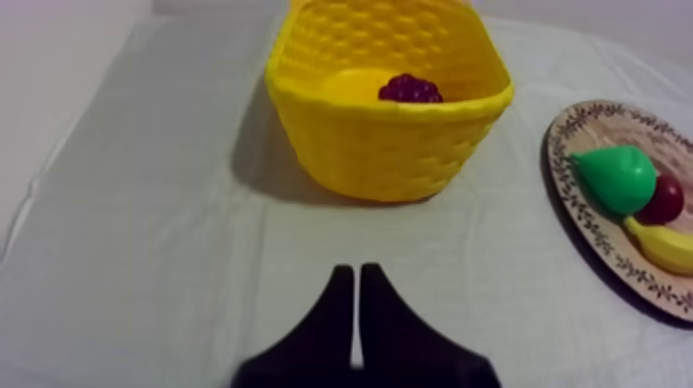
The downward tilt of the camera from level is 50°.
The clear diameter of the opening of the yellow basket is 196 mm.
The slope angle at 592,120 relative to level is 7°.
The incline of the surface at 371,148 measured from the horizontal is 83°.
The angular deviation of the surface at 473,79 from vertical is 15°.
